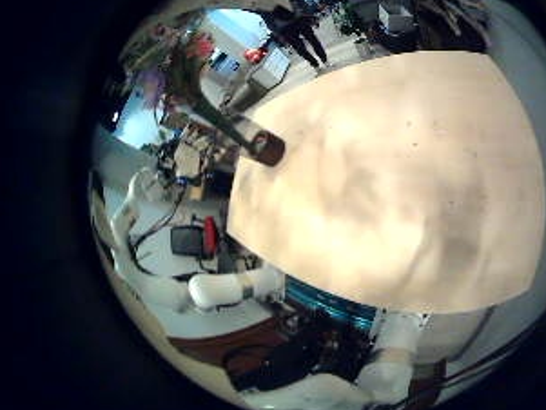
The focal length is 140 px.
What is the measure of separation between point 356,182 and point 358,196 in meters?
0.035

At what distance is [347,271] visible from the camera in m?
0.276

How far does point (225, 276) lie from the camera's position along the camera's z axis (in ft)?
1.484

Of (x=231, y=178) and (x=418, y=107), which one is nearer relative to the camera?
(x=418, y=107)

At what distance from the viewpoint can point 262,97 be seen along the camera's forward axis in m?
2.639

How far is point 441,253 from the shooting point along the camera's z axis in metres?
0.117

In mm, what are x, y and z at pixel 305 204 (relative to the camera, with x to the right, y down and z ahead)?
(91, -1, 386)

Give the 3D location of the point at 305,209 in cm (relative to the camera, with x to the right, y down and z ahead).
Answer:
(9.0, 1.4, 38.4)

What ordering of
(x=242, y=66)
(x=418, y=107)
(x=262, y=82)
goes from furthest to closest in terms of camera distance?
(x=242, y=66) → (x=262, y=82) → (x=418, y=107)

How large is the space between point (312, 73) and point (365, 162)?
7.631ft

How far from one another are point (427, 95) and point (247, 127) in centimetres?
51.7

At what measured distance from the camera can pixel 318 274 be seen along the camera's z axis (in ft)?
1.111

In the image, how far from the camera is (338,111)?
315mm

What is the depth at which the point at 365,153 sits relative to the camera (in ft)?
0.818

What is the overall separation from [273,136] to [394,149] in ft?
1.272

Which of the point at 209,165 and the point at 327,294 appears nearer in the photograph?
the point at 327,294

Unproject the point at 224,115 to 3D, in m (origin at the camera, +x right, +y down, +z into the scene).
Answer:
(-0.157, -0.232, 0.342)

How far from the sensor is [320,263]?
33.6cm

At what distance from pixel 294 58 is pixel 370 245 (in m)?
3.805

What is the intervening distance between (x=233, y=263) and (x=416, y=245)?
1.633 meters

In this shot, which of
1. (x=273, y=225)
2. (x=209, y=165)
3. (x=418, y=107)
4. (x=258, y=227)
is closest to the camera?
(x=418, y=107)

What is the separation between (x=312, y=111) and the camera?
39.9cm
